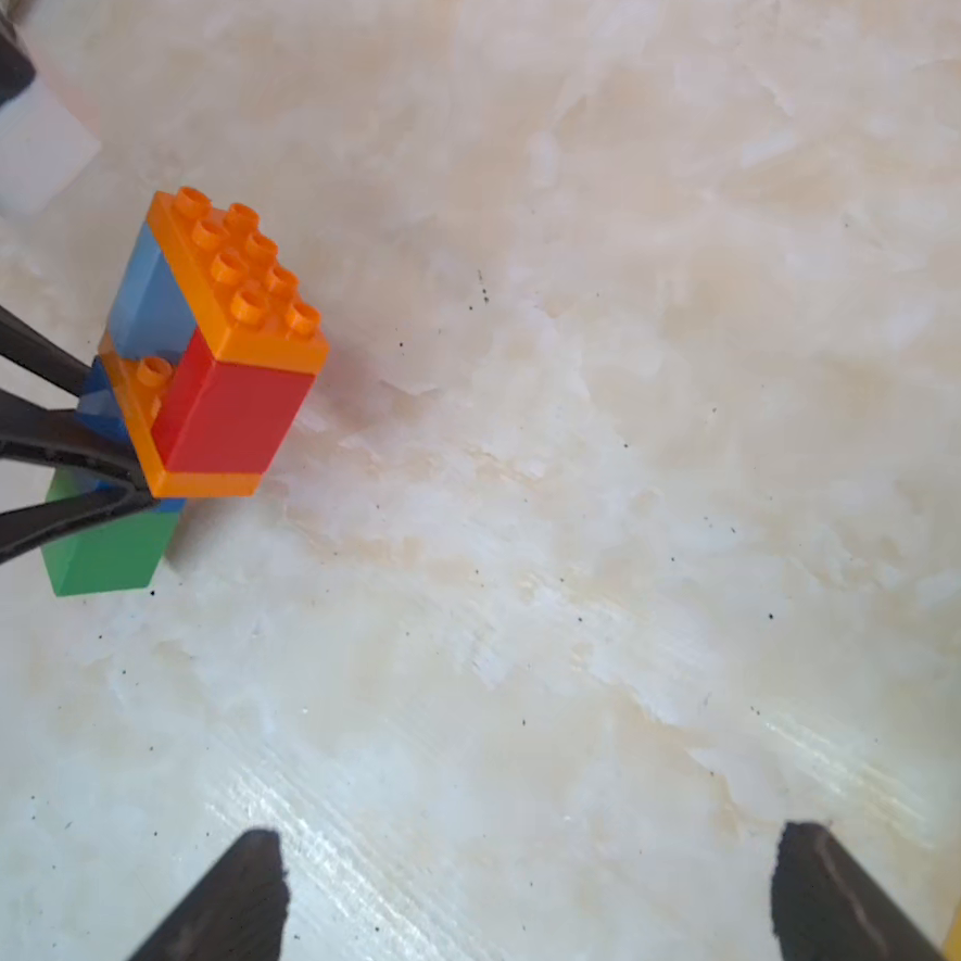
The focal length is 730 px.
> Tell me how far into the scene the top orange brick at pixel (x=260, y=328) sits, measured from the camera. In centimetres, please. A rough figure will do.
Estimated at 20 centimetres.
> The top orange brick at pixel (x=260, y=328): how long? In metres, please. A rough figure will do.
close to 0.06 metres
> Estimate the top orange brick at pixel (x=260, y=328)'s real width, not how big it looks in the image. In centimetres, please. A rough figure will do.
My estimate is 3 centimetres.
